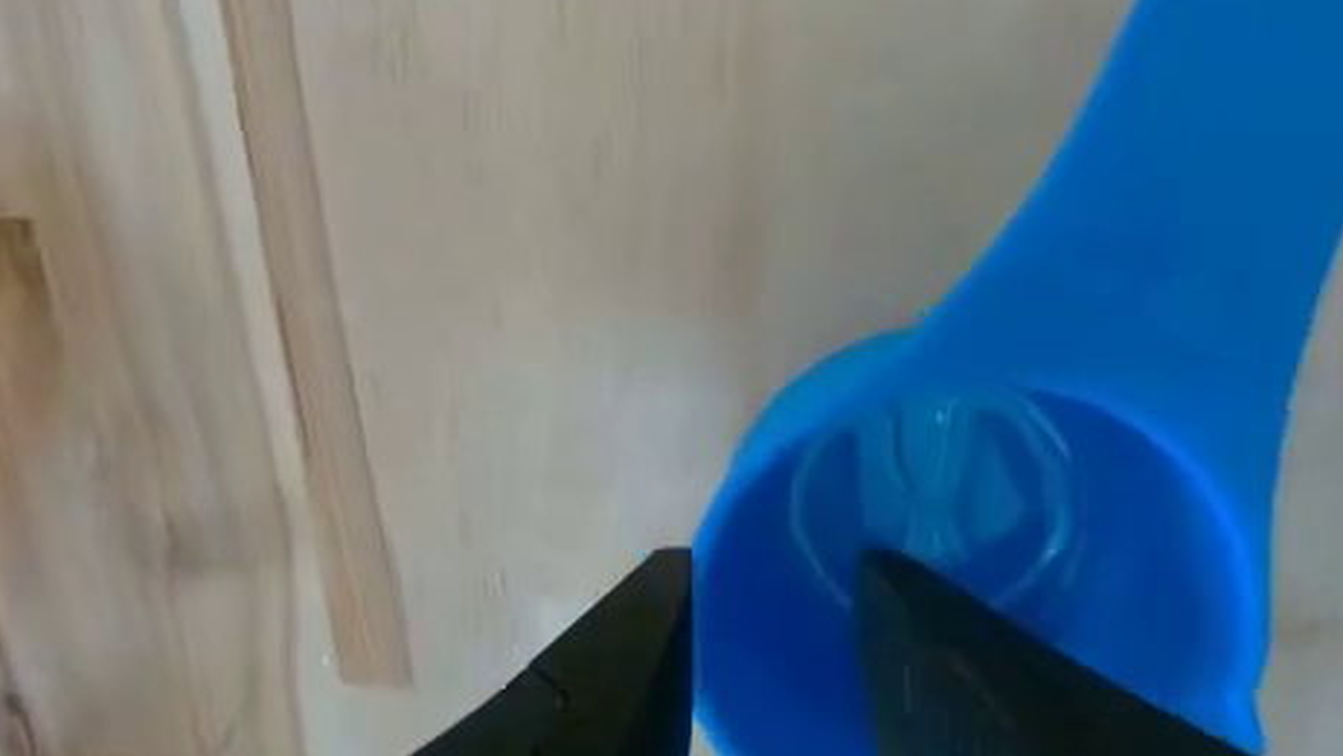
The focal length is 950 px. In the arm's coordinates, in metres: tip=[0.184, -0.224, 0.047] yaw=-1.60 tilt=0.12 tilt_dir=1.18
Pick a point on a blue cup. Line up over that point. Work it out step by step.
Blue cup: pixel (983, 527)
Spot straight below the gripper: (789, 523)
Gap right in the image ≈ 0.028 m
Gap up in the image ≈ -0.003 m
Image right, in the arm's axes = (cos(yaw), sin(yaw)) = (cos(-1.60), sin(-1.60)) = (-0.029, -1.000)
Image up, in the arm's axes = (-sin(yaw), cos(yaw)) = (1.000, -0.029)
Move = gap right · image right + gap up · image up = 0.028 · (-0.029, -1.000) + (-0.003) · (1.000, -0.029) = (-0.004, -0.028) m
Target = tip + move = (0.184, -0.224) + (-0.004, -0.028) = (0.180, -0.252) m
Length of the move = √((-0.004)² + (-0.028)²) = 0.028 m
Already lined up (within 0.02 m)? 0.028 ≥ 0.02, so no
